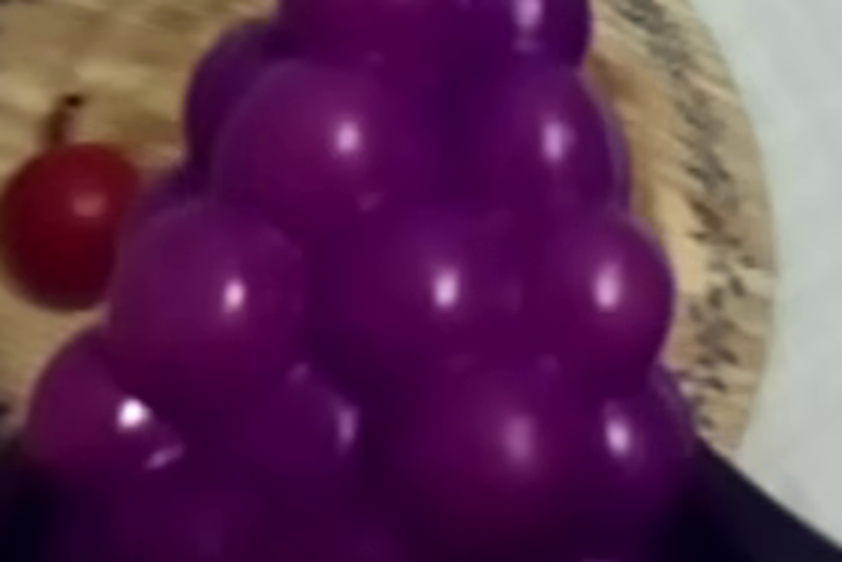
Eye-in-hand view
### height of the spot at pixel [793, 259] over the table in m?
~0.000 m.

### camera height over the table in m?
~0.386 m.

